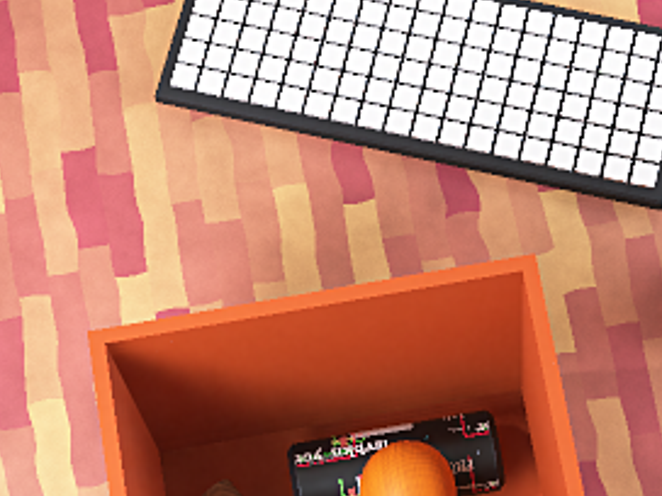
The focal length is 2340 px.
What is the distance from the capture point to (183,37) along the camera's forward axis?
1.64m

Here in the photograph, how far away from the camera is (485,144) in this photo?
1.59 meters

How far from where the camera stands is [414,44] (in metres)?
1.62

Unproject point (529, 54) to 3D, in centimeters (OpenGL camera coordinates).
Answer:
(13.7, 13.3, -161.6)

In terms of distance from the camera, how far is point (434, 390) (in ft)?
4.97

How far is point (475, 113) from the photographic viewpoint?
160.3 cm

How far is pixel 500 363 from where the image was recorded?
148.6 cm

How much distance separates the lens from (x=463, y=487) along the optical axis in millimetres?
1481

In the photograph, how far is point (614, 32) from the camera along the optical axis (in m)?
1.62
